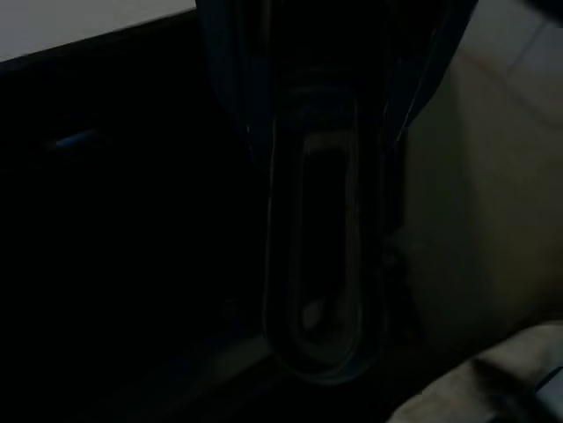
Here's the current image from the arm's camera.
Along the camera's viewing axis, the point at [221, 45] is 6.3 centimeters out.
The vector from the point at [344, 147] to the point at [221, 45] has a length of 3.0 centimeters.
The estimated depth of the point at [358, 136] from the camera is 6.9 centimeters.
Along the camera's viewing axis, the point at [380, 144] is 7.1 centimeters out.
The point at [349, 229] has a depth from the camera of 7.5 centimeters.
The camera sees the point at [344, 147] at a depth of 7.1 centimeters.
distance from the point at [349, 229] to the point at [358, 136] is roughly 2.0 centimeters
